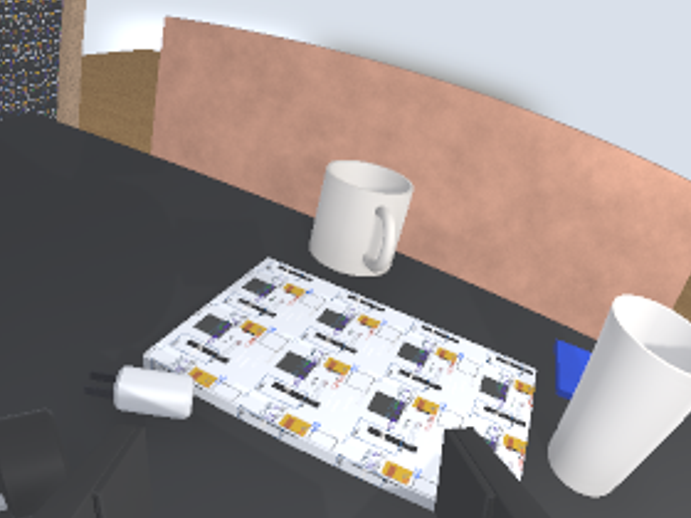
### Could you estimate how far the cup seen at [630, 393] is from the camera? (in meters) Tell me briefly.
Measured from the camera, the cup seen at [630, 393] is 0.256 m away.

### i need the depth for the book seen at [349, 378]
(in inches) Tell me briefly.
The camera sees the book seen at [349, 378] at a depth of 13.1 in.

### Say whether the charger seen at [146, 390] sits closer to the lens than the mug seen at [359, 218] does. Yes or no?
yes

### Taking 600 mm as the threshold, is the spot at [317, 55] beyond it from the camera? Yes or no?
yes

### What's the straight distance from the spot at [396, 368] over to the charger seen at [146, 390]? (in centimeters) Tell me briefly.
From the spot at [396, 368] to the charger seen at [146, 390] it is 16.6 cm.

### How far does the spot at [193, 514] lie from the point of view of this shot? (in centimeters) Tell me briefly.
The distance between the lens and the spot at [193, 514] is 22.8 cm.

